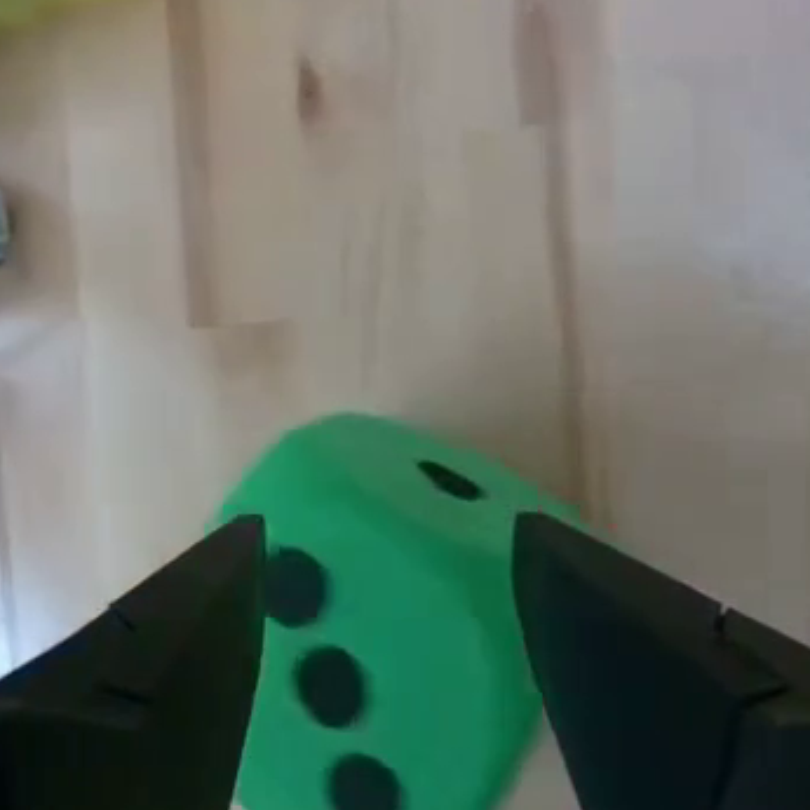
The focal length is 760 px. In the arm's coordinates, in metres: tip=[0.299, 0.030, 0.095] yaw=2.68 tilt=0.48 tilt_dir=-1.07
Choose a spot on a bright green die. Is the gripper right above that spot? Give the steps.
Bright green die: pixel (397, 703)
Spot straight below the gripper: (469, 484)
Offset right in the image ≈ -0.007 m
Offset up in the image ≈ -0.036 m
Image right, in the arm's axes = (cos(yaw), sin(yaw)) = (cos(2.68), sin(2.68)) = (-0.895, 0.445)
Image up, in the arm's axes = (-sin(yaw), cos(yaw)) = (-0.445, -0.895)
Move = offset right * image right + offset up * image up = -0.007 * (-0.895, 0.445) + (-0.036) * (-0.445, -0.895) = (0.022, 0.029) m
New position = tip + move = (0.299, 0.030) + (0.022, 0.029) = (0.321, 0.059) m
Length of the move = sqrt(0.022^2 + 0.029^2) = 0.036 m
Lined up (within 0.02 m)? 0.036 >= 0.02, so no
